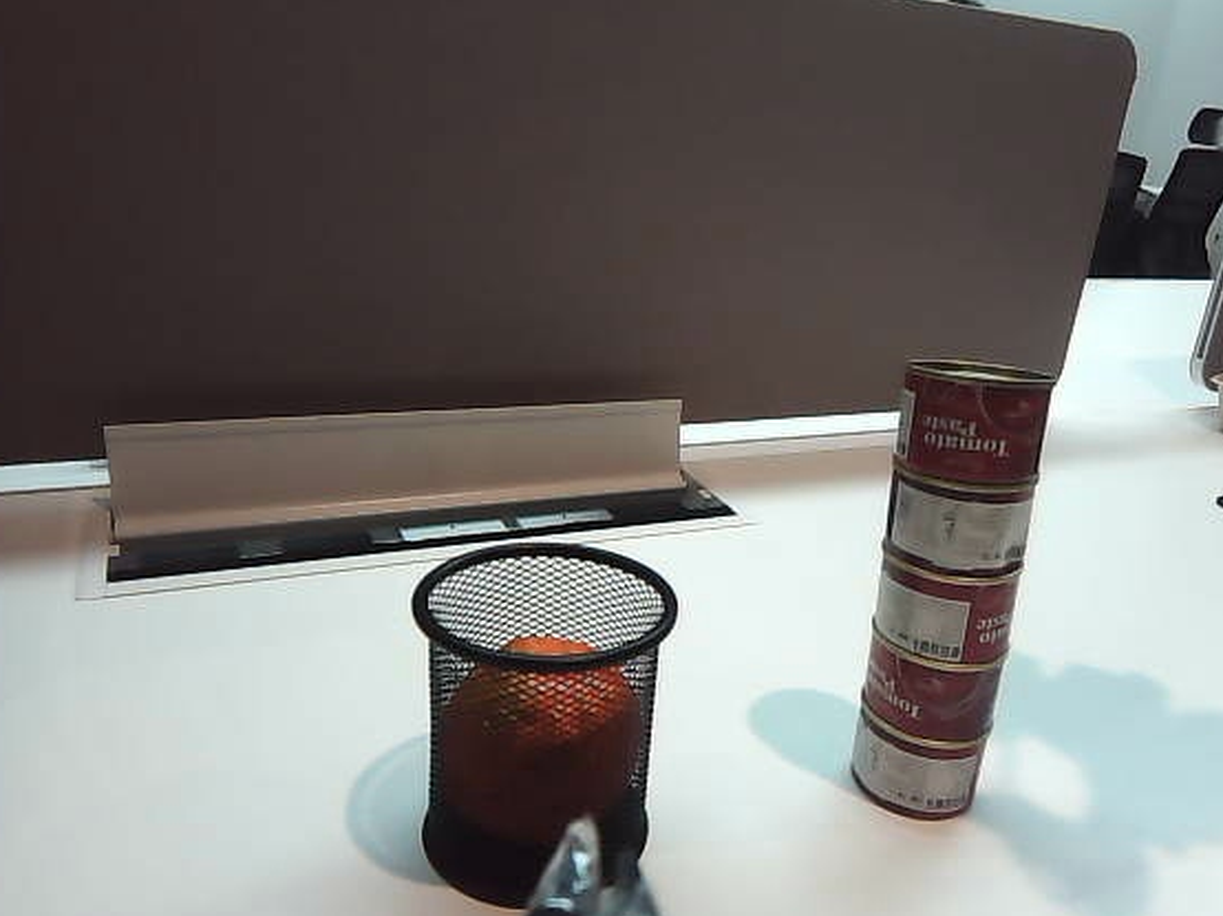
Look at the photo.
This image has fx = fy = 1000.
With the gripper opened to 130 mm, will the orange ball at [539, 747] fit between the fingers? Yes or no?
Yes.

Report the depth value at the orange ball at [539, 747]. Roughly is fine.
0.33 m.

